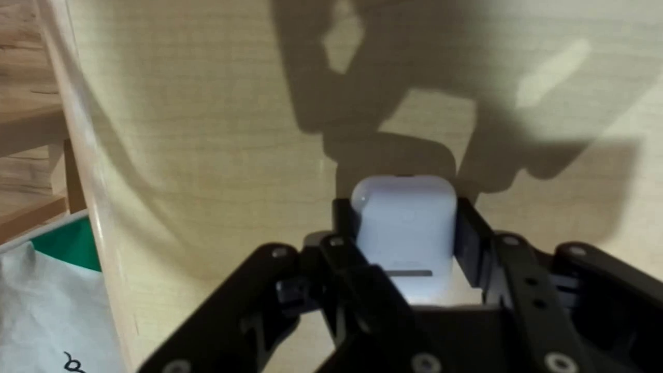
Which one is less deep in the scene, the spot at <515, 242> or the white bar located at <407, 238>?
spot at <515, 242>
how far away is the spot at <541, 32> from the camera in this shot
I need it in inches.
5.4
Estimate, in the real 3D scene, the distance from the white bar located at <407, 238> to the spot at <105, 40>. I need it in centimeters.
15.6
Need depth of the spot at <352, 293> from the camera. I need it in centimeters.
9.3
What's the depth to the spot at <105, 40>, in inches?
6.6
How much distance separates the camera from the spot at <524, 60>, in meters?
0.142
